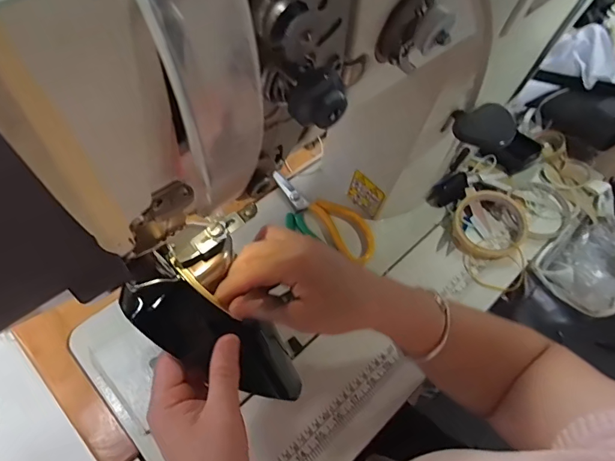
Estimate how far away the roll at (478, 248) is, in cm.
54.8
